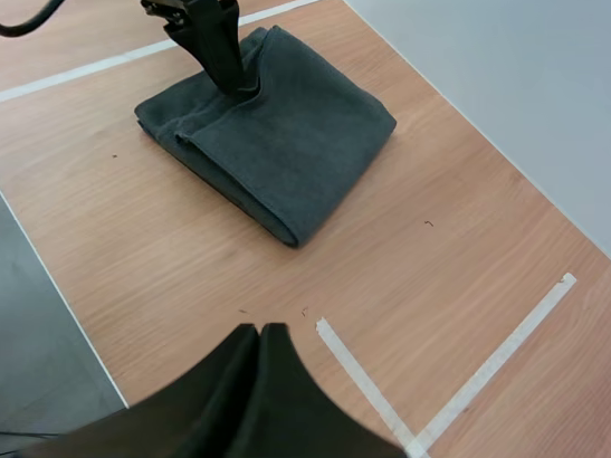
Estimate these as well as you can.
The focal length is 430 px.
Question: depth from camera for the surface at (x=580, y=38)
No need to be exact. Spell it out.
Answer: three hundred sixty-nine millimetres

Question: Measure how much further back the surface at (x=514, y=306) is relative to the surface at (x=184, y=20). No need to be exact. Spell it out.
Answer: eighty-two millimetres

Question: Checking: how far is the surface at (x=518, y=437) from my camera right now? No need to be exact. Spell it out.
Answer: three hundred thirty-eight millimetres

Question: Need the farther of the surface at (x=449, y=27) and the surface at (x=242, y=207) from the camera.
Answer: the surface at (x=449, y=27)

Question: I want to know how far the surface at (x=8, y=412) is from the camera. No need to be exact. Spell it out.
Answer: eight hundred sixty millimetres

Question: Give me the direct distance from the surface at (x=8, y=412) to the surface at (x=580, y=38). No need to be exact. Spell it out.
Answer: one thousand ninety-seven millimetres

